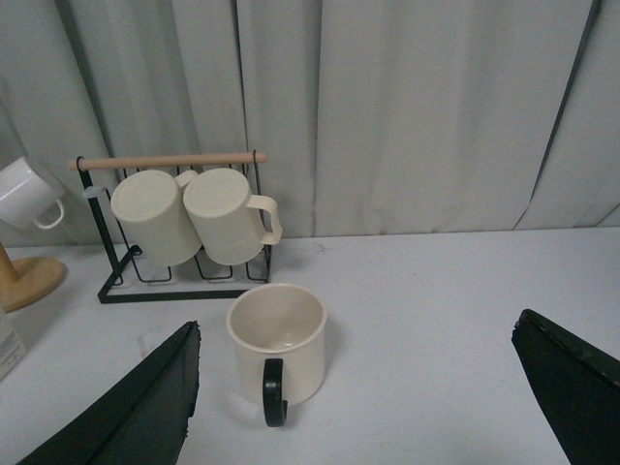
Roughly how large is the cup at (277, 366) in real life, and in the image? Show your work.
Actual size ≈ 13.4 cm
Endpoints: (277, 284), (277, 425)
Size in the image = 425 − 284 = 141 px
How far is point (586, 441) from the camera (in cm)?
7.5
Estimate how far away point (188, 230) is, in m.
0.447
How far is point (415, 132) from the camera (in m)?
0.527
